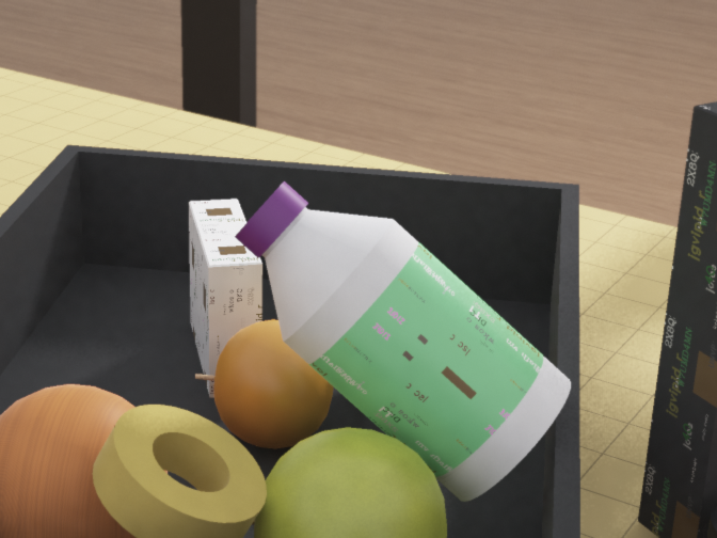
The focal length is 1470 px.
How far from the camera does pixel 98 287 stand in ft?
2.808

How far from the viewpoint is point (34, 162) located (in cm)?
104.6

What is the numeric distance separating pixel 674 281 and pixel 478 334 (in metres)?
0.096

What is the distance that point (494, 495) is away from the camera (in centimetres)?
67.2

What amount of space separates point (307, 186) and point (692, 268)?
0.989 ft

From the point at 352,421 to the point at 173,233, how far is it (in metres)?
0.202

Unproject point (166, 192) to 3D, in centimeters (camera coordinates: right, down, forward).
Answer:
(-11.2, -4.5, 85.9)

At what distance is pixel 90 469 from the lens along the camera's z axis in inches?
21.88

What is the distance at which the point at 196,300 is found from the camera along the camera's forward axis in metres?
0.775

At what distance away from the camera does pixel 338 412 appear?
73.5 centimetres

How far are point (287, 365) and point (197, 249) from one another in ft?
0.368

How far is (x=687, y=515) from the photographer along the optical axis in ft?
2.067

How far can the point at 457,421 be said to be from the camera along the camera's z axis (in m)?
0.563

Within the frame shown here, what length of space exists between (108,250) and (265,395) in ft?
0.816

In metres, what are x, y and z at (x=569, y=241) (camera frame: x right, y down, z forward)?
(0.108, -0.014, 0.758)

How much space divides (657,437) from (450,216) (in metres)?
0.241

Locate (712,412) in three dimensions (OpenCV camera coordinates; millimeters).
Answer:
(145, 59, 604)

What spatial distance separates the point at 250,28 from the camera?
2806mm
